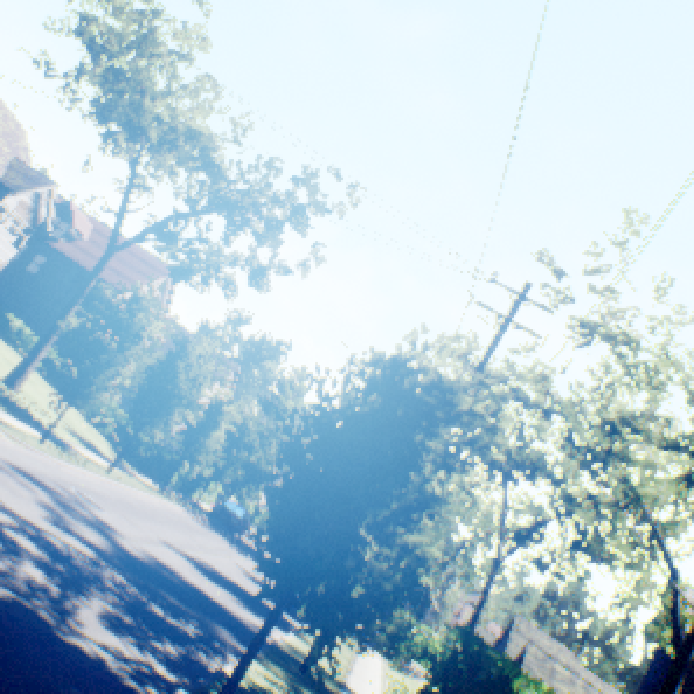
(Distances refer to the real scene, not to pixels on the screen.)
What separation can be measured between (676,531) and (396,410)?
739 inches

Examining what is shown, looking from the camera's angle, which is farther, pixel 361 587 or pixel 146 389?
pixel 146 389

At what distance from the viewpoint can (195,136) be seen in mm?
32459

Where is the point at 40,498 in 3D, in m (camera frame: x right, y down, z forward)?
(-7.06, 3.36, 17.42)

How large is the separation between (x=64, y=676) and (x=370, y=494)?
4.25 metres

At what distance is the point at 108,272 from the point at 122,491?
88.2 ft

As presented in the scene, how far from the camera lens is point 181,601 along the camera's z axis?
1803 centimetres

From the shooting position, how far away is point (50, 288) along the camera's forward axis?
52.0 m

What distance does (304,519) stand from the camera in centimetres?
1096

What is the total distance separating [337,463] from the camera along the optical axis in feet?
34.9

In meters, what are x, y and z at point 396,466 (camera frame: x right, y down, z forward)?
(0.64, 1.57, 10.95)

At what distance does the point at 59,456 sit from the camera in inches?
1000

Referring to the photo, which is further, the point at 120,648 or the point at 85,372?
the point at 85,372

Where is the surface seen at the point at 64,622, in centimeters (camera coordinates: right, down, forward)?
(-398, 374, 1091)

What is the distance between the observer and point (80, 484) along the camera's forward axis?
23.6 m

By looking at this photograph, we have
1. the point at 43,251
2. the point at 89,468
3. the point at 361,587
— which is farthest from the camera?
the point at 43,251

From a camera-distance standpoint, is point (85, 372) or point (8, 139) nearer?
point (85, 372)

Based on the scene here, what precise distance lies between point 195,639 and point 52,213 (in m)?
34.0

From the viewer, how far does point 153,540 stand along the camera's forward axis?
23437mm

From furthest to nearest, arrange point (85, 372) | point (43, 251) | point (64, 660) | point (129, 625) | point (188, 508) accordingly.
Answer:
point (43, 251)
point (188, 508)
point (85, 372)
point (129, 625)
point (64, 660)

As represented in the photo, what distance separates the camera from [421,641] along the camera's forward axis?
58174mm

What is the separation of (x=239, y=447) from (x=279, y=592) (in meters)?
37.4

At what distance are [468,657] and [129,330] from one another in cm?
1415
